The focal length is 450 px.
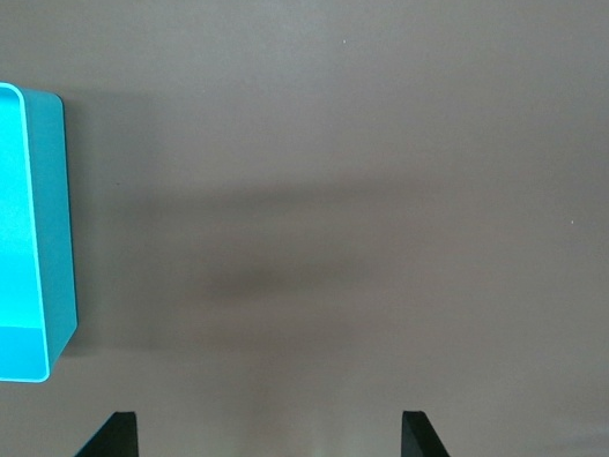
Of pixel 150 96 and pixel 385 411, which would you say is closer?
pixel 150 96

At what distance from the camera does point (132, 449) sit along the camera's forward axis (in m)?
0.142

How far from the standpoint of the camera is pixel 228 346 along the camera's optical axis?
613 mm

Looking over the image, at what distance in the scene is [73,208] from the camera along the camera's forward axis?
0.544 m

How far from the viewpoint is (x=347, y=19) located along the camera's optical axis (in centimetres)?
50.4

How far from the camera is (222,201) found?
554 millimetres

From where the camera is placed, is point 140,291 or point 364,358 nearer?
point 140,291

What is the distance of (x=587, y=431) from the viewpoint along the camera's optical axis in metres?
0.694

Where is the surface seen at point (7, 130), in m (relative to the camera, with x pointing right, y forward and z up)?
(-0.343, 0.515, 0.113)

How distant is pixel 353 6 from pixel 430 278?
0.347 meters

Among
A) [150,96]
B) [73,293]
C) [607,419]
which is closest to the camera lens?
[150,96]

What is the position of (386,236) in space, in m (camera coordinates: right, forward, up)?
(0.105, 0.579, -0.010)

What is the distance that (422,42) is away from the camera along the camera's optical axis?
0.515 m

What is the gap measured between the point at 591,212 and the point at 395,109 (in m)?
0.298

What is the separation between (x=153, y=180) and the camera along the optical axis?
1.775 feet

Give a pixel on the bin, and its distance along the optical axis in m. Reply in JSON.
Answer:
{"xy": [47, 256], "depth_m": 0.475}

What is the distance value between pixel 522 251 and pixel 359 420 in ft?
1.113

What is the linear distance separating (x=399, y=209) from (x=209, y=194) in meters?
0.237
